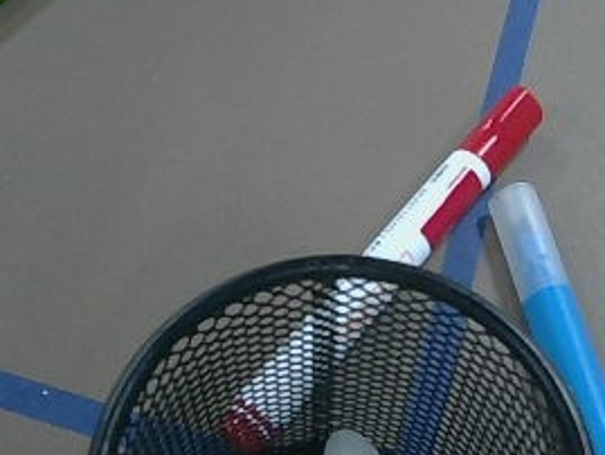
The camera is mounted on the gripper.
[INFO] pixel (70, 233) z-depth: 320 millimetres.
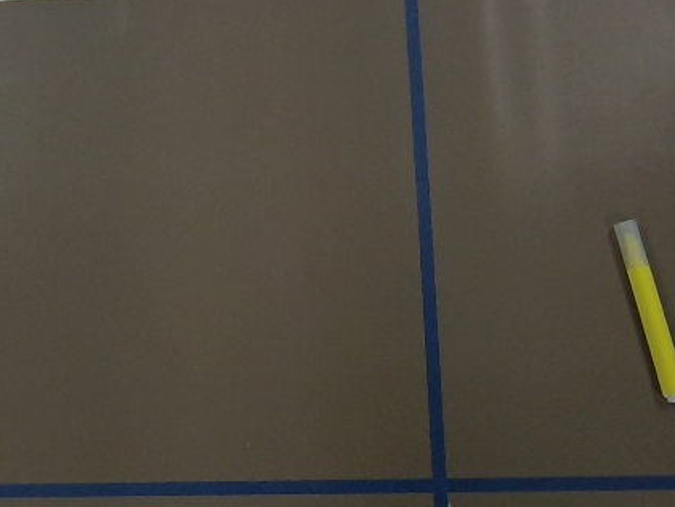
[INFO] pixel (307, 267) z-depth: 567 millimetres.
